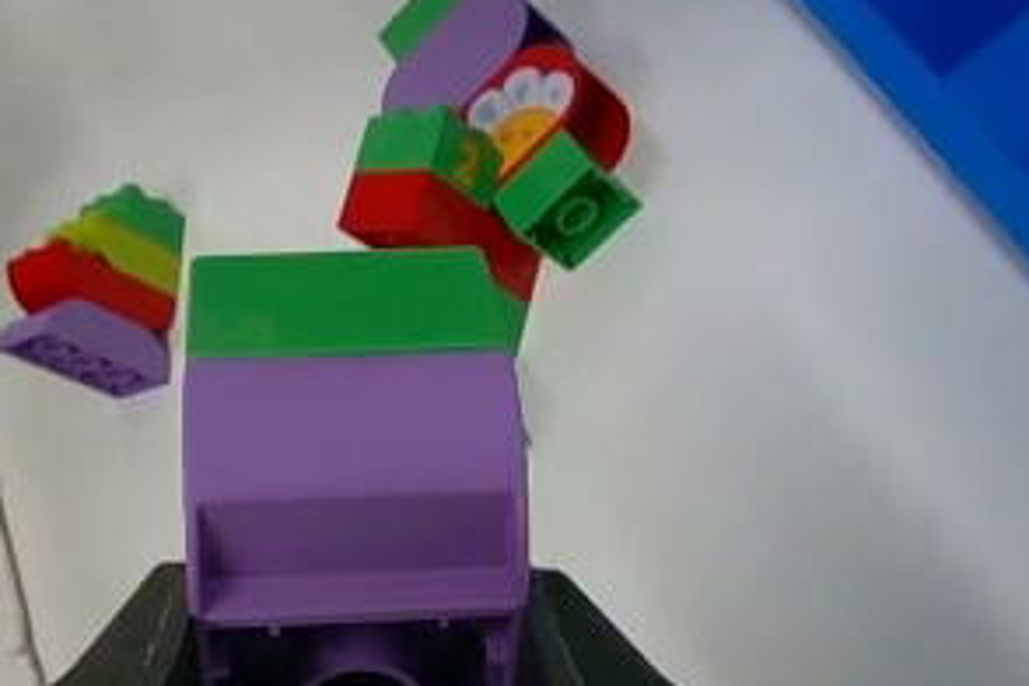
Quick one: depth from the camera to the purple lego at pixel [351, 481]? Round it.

12 cm

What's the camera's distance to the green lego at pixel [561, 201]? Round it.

42 cm

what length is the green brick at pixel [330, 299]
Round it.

3 cm

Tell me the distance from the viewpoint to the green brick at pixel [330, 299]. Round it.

13 cm

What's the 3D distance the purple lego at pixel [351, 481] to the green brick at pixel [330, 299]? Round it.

2 cm

